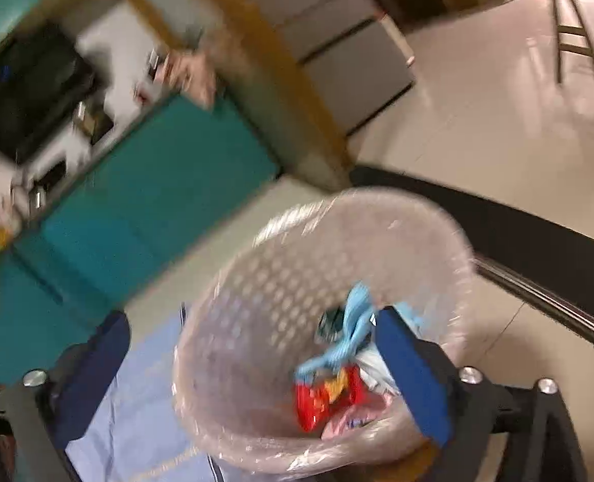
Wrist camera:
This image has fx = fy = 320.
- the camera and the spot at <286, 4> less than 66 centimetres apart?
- No.
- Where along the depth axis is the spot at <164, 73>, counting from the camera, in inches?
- Roughly 54.0 inches from the viewpoint.
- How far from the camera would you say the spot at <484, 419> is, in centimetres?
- Roughly 5.7 centimetres.
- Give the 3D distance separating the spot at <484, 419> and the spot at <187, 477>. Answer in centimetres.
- Close to 26.8 centimetres.
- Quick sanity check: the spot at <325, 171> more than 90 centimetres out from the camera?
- Yes.
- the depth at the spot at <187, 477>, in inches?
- 8.3 inches.
